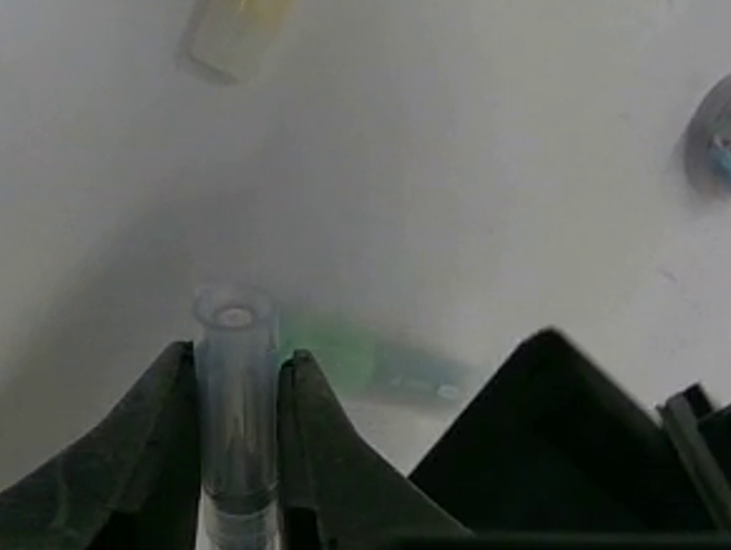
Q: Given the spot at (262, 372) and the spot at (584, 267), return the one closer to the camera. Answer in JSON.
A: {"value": "spot at (262, 372)"}
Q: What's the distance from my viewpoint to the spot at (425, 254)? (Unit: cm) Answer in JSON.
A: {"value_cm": 38.1}
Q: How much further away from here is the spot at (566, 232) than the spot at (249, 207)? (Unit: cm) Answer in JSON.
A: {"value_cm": 9.6}
